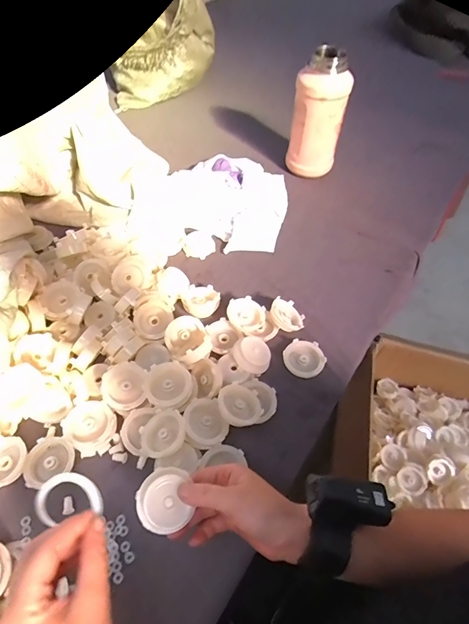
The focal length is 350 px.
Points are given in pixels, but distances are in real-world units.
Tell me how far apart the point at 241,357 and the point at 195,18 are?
88.9 cm

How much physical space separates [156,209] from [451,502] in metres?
0.790

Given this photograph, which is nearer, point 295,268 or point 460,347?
point 295,268

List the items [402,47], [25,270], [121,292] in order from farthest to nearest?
[402,47] → [121,292] → [25,270]

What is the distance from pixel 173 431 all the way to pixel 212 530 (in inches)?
4.27

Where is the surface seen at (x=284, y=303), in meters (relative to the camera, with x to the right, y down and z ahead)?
(0.074, -0.013, 0.530)

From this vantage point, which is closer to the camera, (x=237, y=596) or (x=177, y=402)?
(x=177, y=402)

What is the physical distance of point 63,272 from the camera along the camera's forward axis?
1.758ft

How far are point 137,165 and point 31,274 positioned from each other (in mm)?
302

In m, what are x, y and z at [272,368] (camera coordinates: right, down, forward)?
(0.053, 0.078, 0.491)

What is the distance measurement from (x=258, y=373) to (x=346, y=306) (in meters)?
0.203

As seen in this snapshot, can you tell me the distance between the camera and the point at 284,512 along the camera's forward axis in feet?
0.994

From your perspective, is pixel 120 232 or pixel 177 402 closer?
pixel 177 402

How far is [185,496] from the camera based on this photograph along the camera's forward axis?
313 mm

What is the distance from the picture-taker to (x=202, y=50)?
0.925m

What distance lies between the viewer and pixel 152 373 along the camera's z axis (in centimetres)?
43.1

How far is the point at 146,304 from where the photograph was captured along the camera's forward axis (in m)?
0.510

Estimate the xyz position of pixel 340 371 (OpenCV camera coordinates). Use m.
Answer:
(0.145, 0.082, 0.484)

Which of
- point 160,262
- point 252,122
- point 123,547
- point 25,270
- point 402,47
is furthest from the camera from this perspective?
point 402,47

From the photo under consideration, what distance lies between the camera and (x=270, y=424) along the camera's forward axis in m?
0.429

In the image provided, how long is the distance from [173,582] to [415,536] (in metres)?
0.232

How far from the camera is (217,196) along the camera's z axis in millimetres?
654

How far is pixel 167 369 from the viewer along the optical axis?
432 millimetres
